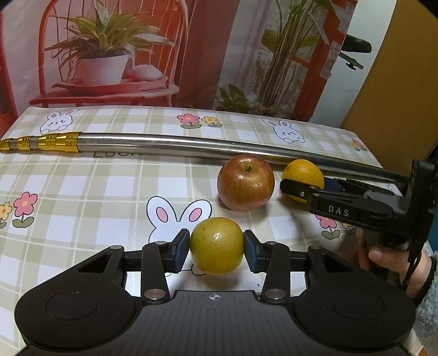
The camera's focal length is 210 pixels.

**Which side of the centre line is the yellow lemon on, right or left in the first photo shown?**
right

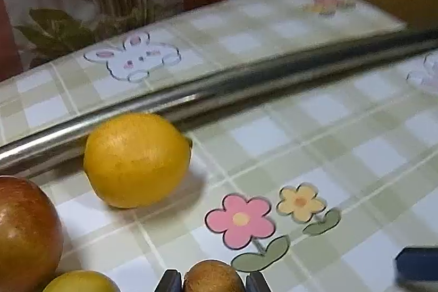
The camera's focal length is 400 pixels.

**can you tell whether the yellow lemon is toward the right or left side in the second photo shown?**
left

